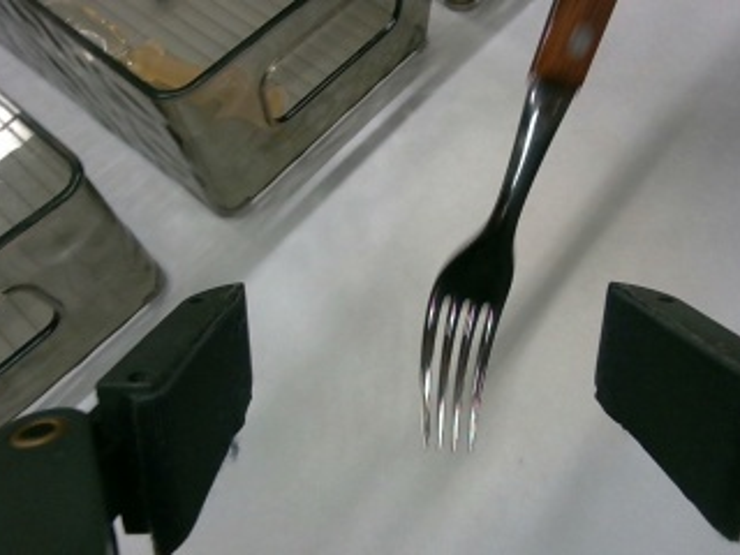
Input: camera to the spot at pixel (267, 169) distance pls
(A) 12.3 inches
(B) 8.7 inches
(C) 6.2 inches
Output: B
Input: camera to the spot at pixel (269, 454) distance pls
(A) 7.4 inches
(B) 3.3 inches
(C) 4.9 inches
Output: A
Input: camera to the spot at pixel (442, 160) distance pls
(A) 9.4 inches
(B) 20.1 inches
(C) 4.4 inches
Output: A
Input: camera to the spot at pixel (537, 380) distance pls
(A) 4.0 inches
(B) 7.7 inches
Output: B
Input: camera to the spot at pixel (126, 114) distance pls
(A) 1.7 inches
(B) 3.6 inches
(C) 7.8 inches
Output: C
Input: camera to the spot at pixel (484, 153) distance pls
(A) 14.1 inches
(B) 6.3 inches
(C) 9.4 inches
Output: C
